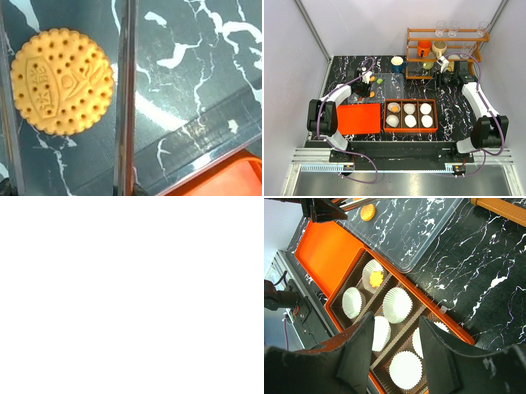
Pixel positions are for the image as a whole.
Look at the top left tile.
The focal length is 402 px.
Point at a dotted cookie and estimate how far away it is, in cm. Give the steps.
Position in the image: (63, 81)
Opposite edges: (56, 29), (69, 134)
Size in the image = √((69 - 56)² + (134 - 29)²) = 106 px
Actual size ≈ 4.8 cm
Distance from the camera = focal length · actual size / size in the image = 402 · 4.8 / 106 = 18.2 cm
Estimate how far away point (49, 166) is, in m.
0.206
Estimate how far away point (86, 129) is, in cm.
20.2
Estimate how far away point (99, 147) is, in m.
0.205
